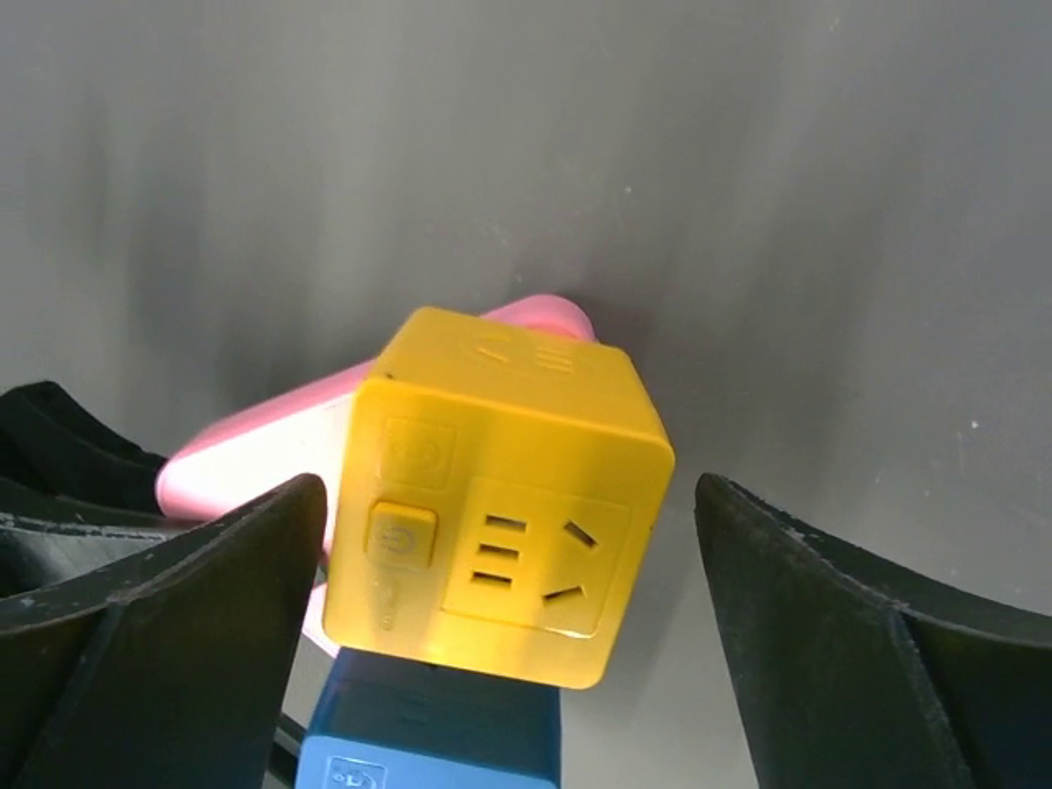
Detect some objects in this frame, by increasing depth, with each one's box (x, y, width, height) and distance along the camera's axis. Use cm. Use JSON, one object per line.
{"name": "blue block", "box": [296, 649, 265, 140], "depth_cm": 14.7}
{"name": "pink and white object", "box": [156, 294, 439, 360], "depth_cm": 18.2}
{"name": "black plastic part", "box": [0, 381, 164, 133], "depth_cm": 21.4}

